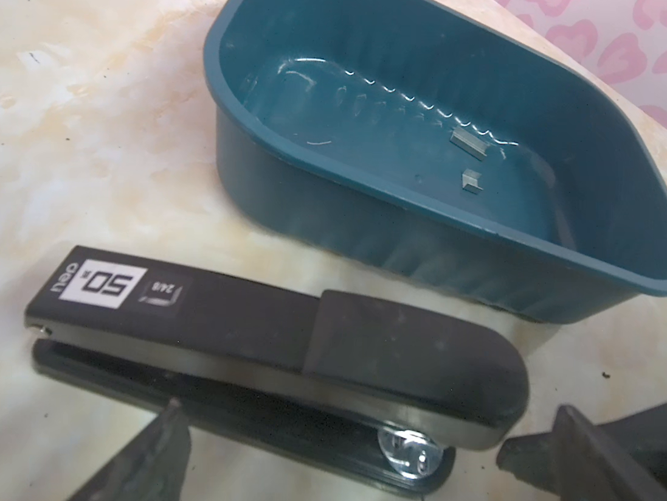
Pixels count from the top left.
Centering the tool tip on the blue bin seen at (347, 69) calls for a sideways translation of 0.4 inches left.
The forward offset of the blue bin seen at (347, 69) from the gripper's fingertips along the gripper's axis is 8.7 inches.
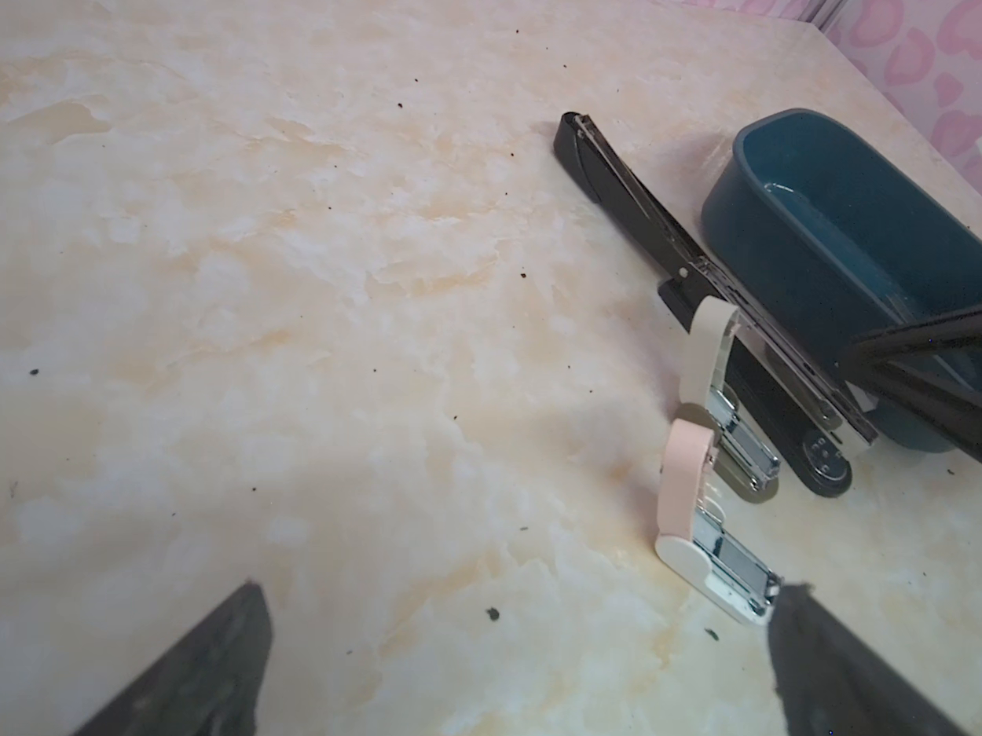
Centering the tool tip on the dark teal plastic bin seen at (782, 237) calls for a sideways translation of 6.9 inches right.
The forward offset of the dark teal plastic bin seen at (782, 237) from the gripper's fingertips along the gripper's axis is 10.0 inches.
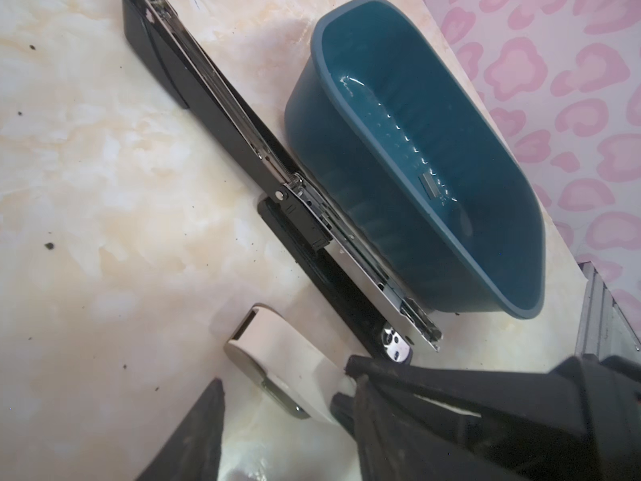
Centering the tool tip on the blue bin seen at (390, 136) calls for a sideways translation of 4.4 inches right.
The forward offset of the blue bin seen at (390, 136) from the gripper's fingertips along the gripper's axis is 9.3 inches.
